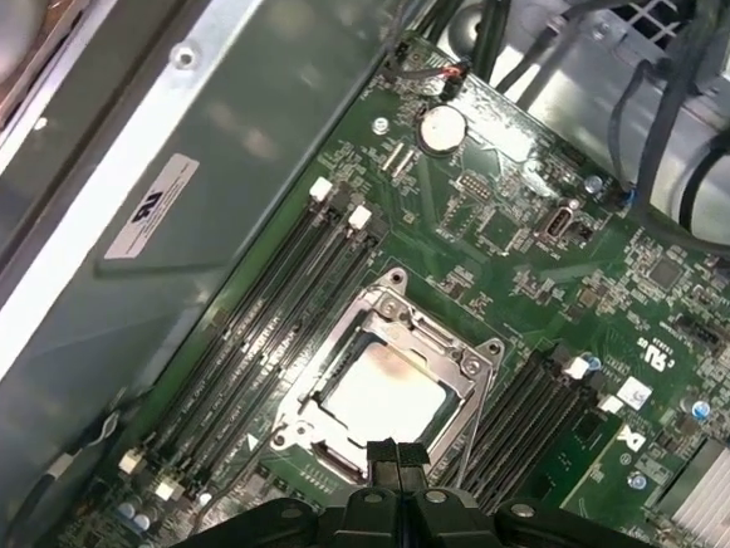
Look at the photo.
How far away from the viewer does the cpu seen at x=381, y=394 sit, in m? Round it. Depth: 0.23 metres.
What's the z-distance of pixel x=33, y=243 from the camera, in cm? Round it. 8 centimetres or so.
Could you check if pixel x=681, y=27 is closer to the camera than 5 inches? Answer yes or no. no
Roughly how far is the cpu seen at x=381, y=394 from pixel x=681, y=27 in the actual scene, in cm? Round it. roughly 21 centimetres
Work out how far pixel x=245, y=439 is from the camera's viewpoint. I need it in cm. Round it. Pixel x=245, y=439 sits about 24 centimetres away.
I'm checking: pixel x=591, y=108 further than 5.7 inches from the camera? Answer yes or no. yes
